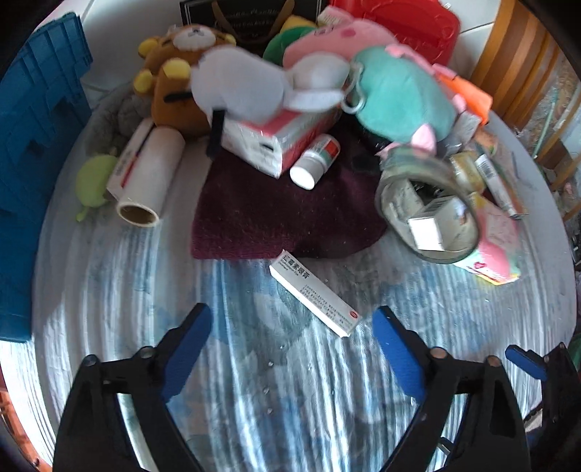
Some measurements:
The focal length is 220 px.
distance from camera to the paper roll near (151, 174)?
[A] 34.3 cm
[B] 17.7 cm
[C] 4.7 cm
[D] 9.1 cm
[B] 17.7 cm

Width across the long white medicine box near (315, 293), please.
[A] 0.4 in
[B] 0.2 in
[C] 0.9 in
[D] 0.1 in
[C] 0.9 in

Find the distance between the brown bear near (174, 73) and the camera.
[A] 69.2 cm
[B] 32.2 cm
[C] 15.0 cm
[C] 15.0 cm

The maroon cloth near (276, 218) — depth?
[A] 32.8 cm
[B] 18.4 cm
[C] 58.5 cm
[B] 18.4 cm

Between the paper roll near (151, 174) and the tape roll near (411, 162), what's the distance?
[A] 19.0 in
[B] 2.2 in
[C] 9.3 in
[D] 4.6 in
[C] 9.3 in

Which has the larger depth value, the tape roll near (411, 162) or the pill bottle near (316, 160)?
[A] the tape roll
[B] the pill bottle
[B] the pill bottle

